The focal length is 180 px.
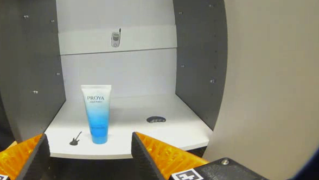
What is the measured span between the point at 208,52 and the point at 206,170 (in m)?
0.297

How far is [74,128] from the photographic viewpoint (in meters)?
0.347

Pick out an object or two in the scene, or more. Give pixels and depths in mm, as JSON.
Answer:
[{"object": "cabinet", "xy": [23, 37], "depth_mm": 224}, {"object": "shelf", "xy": [174, 136], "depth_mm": 350}]

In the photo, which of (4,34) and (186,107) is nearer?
(4,34)

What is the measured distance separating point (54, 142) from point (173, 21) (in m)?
0.475

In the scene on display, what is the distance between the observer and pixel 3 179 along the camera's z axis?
5.3 centimetres

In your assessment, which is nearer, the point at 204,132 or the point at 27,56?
the point at 27,56

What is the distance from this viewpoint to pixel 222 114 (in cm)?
29.2

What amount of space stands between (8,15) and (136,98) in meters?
0.417

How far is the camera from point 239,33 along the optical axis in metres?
0.227

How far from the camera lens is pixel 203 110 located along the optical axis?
39.4cm

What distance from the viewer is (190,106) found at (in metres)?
0.469

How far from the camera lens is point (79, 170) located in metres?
0.425

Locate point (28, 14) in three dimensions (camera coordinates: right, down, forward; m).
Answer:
(-0.235, -0.160, 0.234)

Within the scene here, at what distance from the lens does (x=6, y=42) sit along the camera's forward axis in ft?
0.576

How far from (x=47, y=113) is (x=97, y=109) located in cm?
15.4

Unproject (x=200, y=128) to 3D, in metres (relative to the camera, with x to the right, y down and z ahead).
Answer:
(0.094, 0.095, 0.377)

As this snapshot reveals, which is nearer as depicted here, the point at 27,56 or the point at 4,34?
the point at 4,34
